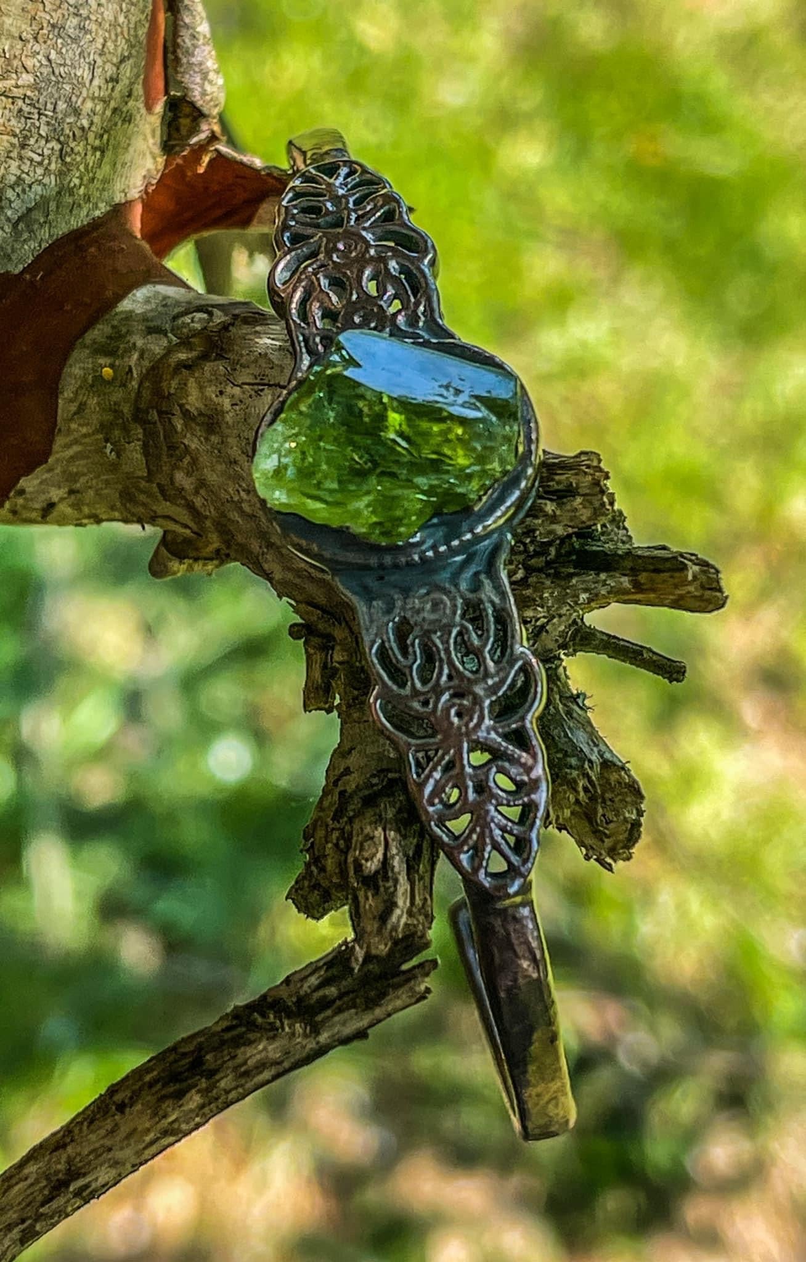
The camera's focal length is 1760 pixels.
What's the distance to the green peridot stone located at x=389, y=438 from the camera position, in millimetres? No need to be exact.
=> 106 mm
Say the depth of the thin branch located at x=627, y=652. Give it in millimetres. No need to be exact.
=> 124 mm
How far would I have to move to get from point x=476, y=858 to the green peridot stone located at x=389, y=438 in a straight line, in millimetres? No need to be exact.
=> 26 mm
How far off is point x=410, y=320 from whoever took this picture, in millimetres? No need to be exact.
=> 112 mm
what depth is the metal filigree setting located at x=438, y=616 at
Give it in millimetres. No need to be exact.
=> 104 mm
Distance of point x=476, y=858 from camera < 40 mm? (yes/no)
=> no
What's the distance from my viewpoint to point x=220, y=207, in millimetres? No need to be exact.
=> 138 mm
